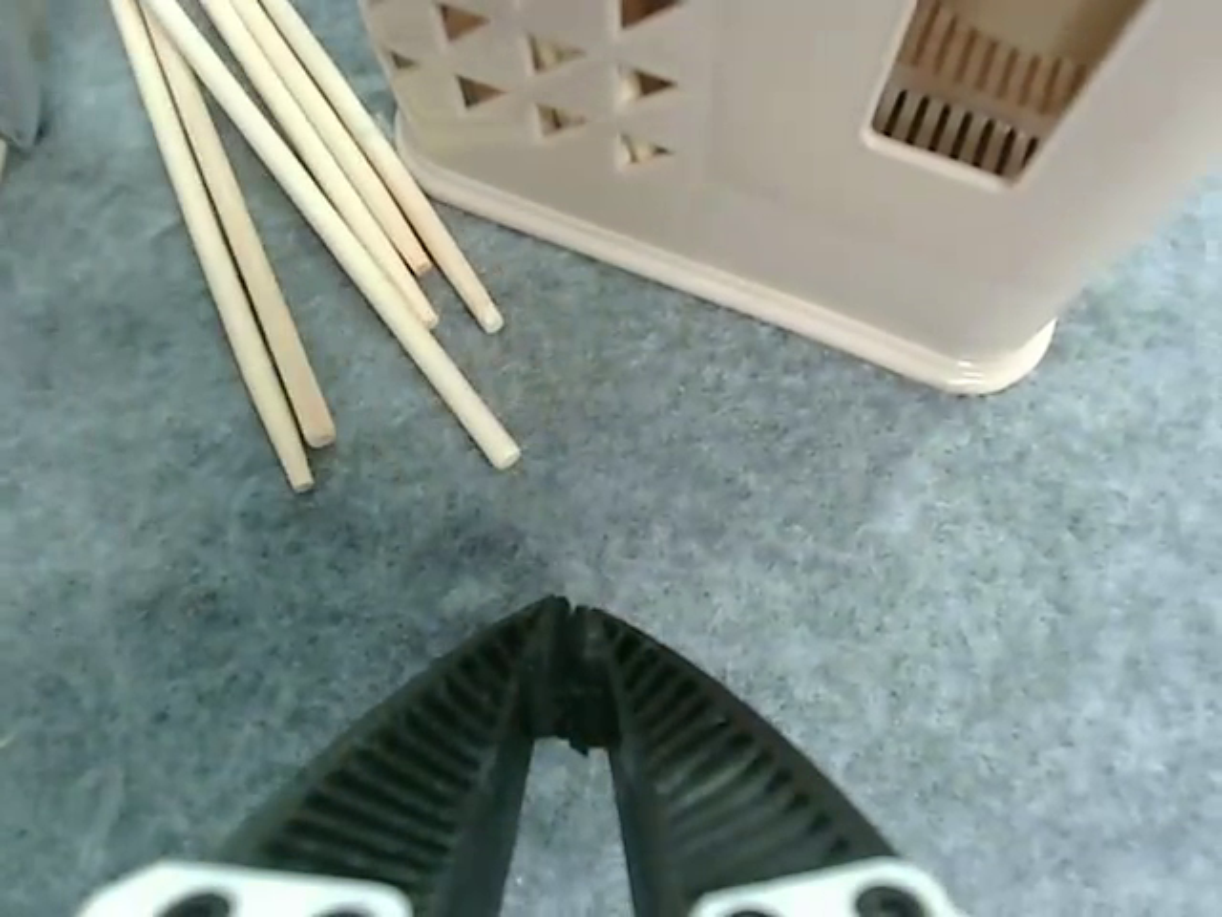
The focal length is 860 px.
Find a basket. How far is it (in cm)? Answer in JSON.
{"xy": [764, 172], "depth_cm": 13.9}
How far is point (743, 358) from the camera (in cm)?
17.3
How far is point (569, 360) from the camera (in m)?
0.172
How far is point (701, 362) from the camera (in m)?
0.173
